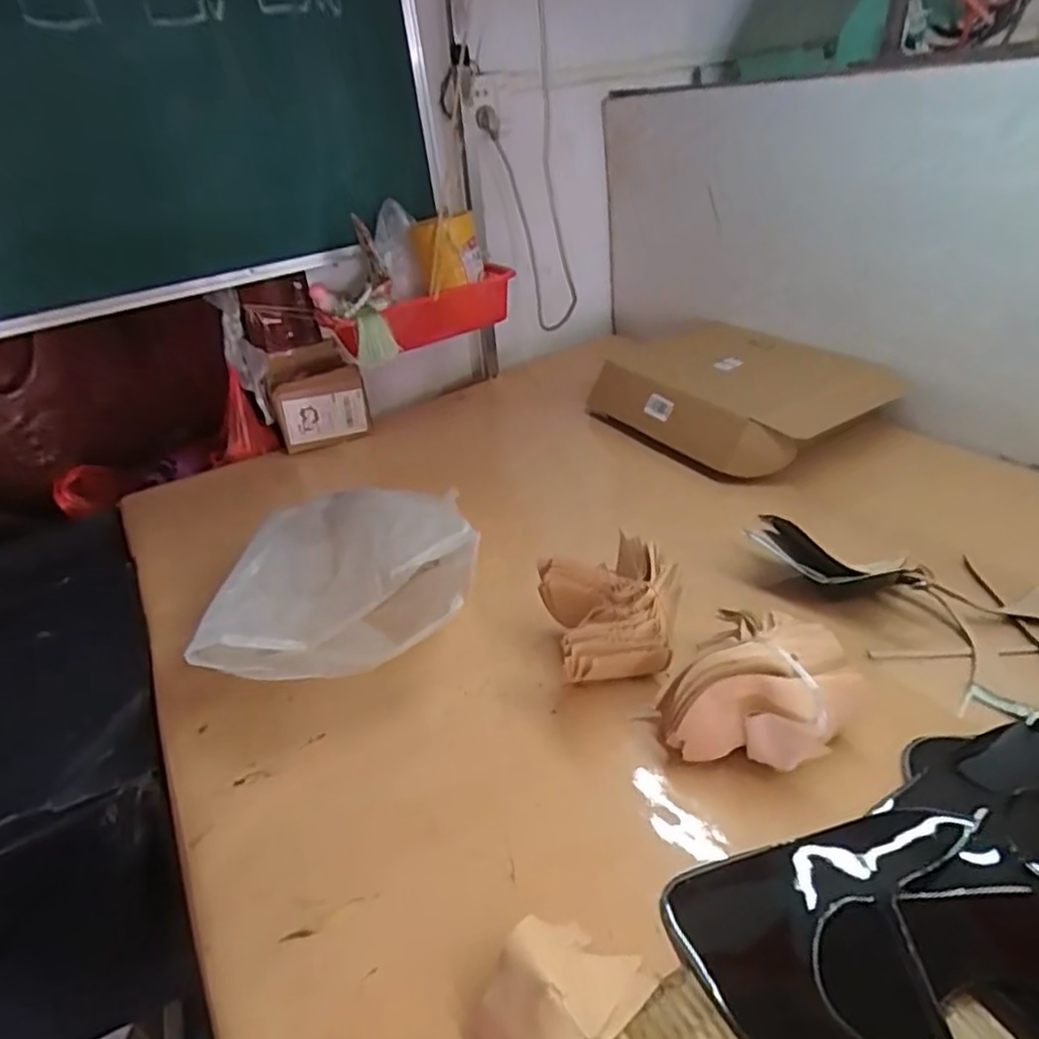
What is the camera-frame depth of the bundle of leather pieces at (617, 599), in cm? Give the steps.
Edge pixels: (622, 532), (622, 680)
Real size across the view ~ 14.2 cm
Size in pixels = 680 - 532 = 148 px
Focal length ~ 680 px
Distance = focal length * real size / size in pixels = 680 * 14.2 / 148 = 65.2 cm
